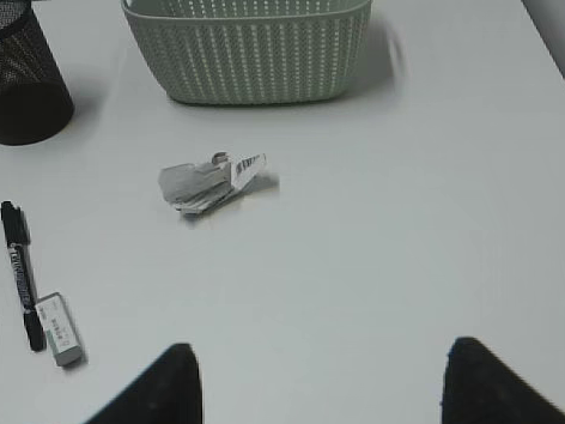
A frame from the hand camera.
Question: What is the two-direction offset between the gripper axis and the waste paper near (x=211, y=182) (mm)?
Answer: The gripper should go 76 mm left and 47 mm down.

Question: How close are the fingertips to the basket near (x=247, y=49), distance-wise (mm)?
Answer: The gap is 376 mm.

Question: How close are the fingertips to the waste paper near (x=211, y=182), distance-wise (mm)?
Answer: The gap is 326 mm.

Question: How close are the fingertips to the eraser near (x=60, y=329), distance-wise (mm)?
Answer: The gap is 291 mm.

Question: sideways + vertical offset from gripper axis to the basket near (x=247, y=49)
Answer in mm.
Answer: Aligning the claw with the basket near (x=247, y=49) in the gripper frame takes 51 mm left and 38 mm up.

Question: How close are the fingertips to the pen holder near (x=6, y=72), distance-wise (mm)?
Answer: The gap is 420 mm.

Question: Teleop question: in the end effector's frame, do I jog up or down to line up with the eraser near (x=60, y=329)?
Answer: In the gripper's frame, the vertical direction toward the eraser near (x=60, y=329) is down.

